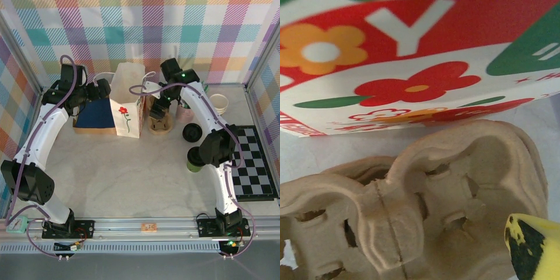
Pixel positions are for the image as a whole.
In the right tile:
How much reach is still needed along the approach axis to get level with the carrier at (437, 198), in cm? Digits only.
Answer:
7.8
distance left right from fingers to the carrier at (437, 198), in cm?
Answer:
right: 3.8
